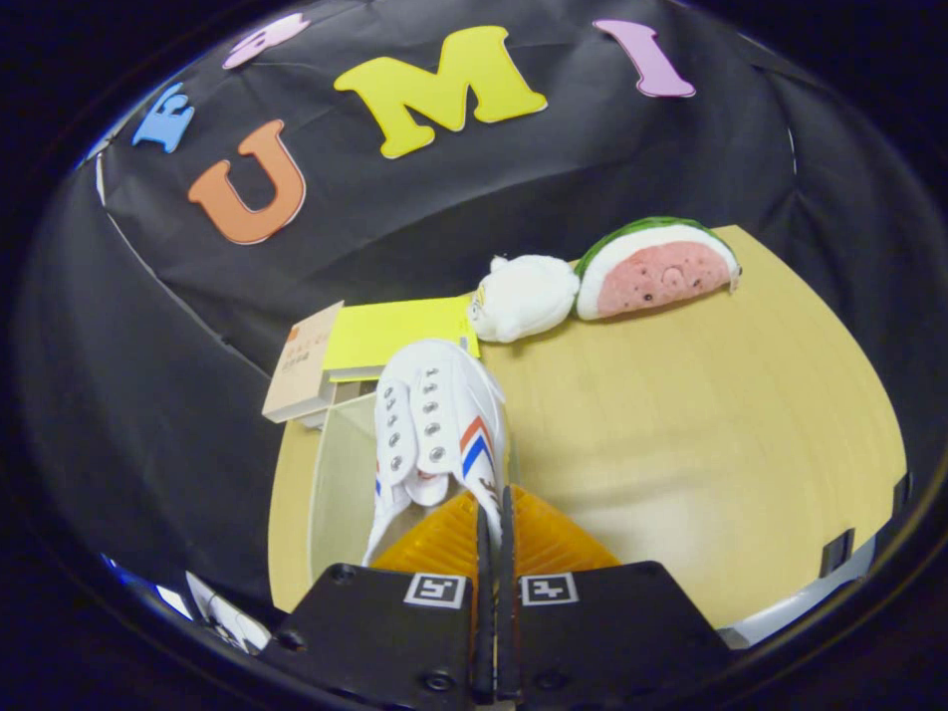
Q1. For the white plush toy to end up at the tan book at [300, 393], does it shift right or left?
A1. left

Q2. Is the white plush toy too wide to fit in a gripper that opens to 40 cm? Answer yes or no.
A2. no

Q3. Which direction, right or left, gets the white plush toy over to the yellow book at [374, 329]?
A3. left

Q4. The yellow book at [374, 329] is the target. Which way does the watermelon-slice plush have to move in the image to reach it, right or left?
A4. left

